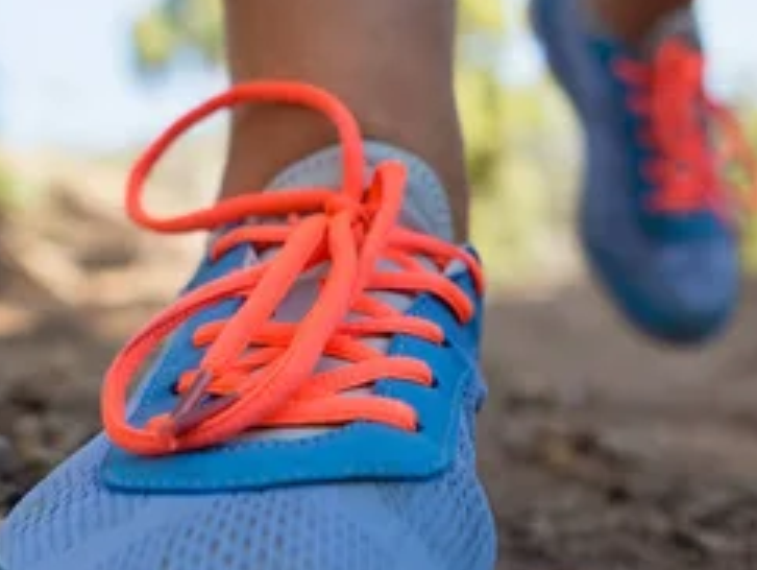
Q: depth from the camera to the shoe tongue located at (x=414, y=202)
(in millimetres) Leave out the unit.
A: 397
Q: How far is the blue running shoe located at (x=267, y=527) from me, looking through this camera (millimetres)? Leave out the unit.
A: 301
